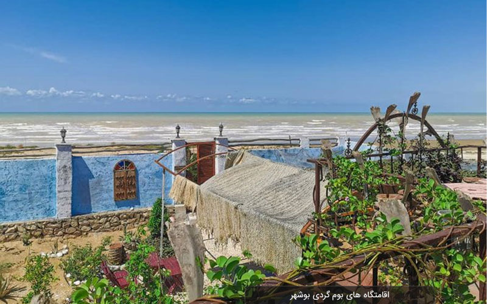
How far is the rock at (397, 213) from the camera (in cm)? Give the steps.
Edges: (383, 198), (410, 235)
Real span ≈ 20.5 cm
Span in the image = √((410 - 383)² + (235 - 198)²) = 46 px
Focal length ≈ 370 px
Depth = focal length · real span / span in the image = 370 · 20.5 / 46 = 164.9 cm
